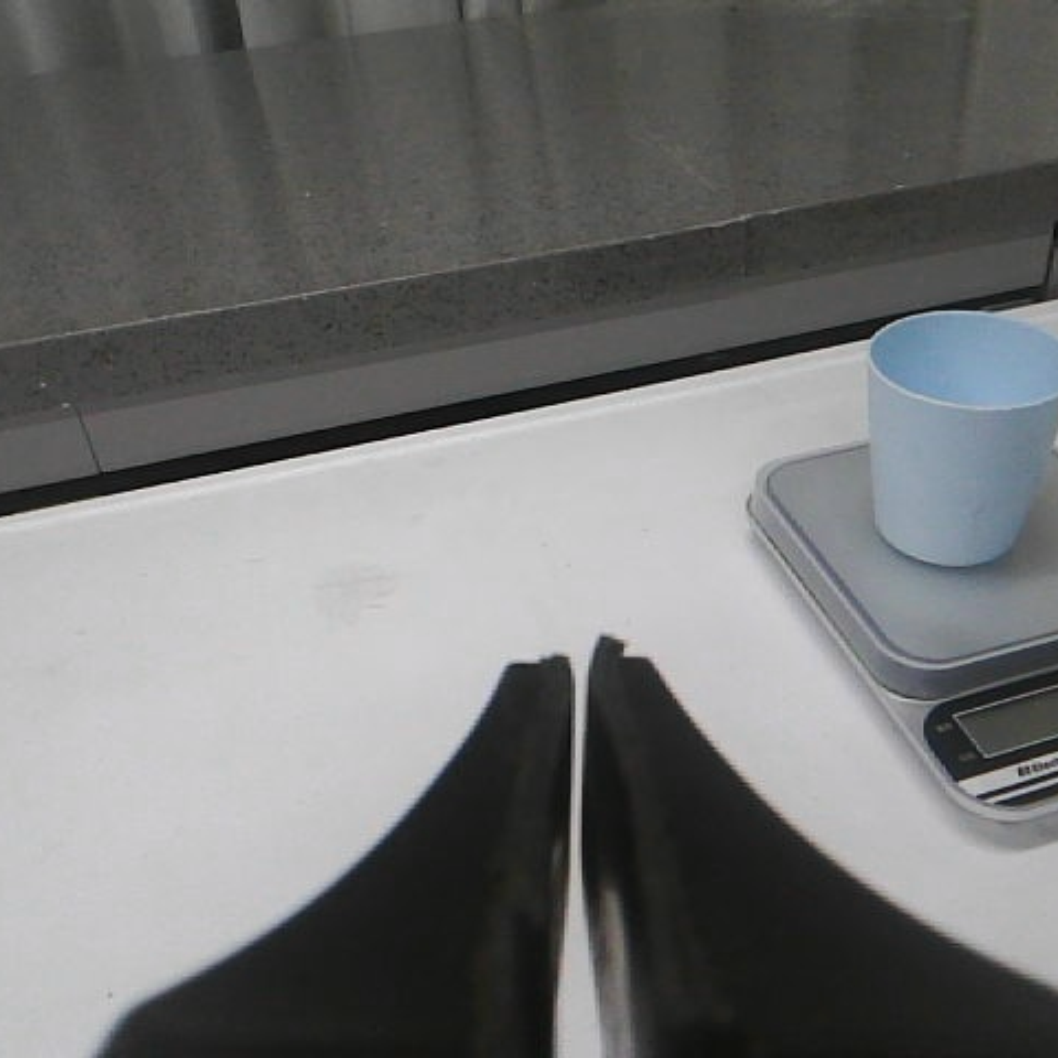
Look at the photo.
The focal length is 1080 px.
Find the distance between the cup located at (970, 386) and the camera. Measure in millimetres.
Roughly 444 millimetres
I need the length of the cup located at (970, 386). Measure in millimetres.
Roughly 101 millimetres
